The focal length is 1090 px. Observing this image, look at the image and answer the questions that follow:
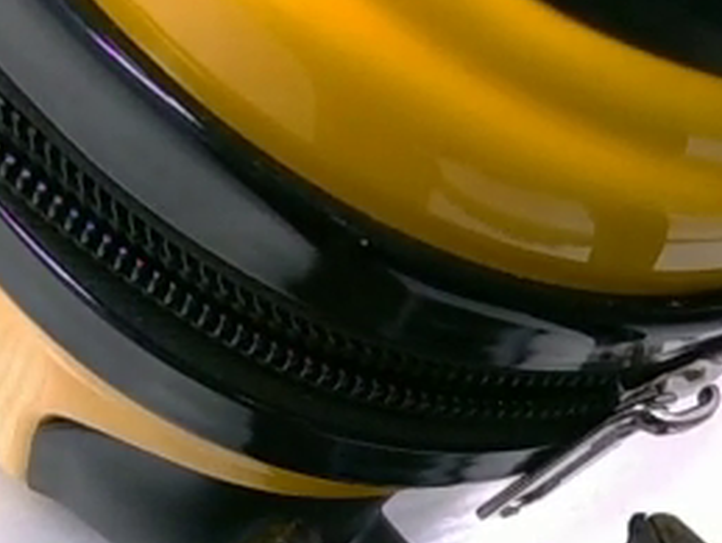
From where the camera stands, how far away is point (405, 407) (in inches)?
5.56

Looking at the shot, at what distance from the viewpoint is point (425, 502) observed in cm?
23.9

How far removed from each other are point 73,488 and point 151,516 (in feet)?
0.050

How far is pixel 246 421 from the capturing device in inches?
5.50

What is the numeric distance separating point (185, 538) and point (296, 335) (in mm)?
62

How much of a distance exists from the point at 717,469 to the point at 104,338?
7.41 inches

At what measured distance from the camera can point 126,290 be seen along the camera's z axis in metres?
0.133

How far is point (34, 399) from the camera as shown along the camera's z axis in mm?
177

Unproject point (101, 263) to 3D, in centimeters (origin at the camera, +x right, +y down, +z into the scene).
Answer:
(-3.0, -0.1, 13.3)

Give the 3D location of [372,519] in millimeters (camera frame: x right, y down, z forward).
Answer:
(2, 46, 199)

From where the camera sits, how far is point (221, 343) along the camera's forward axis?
5.32 inches

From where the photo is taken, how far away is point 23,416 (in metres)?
0.184

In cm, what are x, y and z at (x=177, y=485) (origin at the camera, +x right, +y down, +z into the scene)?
(-2.9, 3.4, 17.5)

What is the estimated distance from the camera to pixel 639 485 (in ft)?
0.859

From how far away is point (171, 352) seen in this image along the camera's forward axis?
5.33 inches
